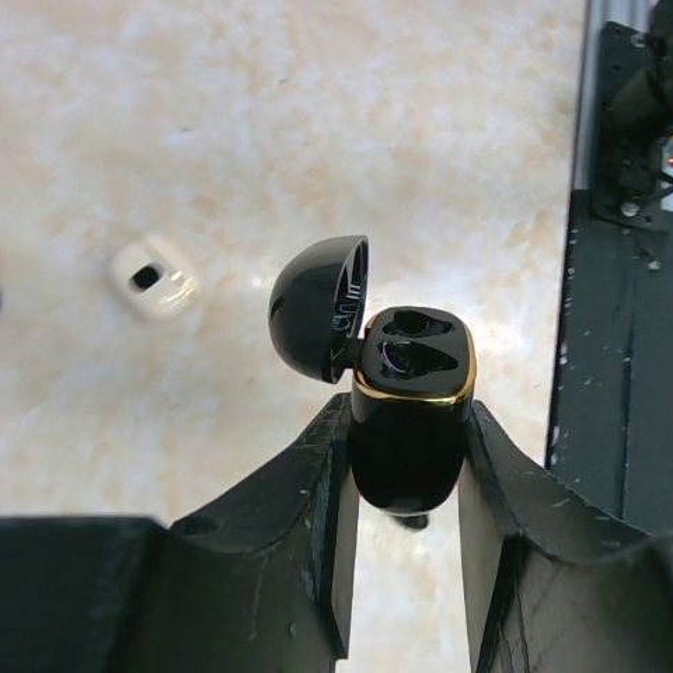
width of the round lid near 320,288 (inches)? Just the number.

0.7

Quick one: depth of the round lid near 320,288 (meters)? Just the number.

0.118

